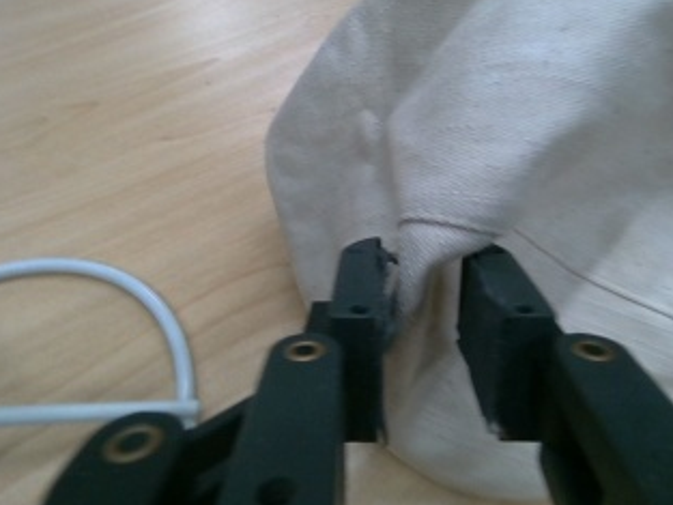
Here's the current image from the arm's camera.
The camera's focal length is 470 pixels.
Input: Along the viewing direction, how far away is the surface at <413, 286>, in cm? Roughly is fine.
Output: The camera is 9 centimetres from the surface at <413, 286>.
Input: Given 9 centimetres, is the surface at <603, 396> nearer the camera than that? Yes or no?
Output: Yes.
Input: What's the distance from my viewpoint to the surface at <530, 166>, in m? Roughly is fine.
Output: About 0.08 metres from the camera.
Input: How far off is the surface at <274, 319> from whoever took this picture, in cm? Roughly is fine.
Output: The surface at <274, 319> sits about 18 centimetres away.
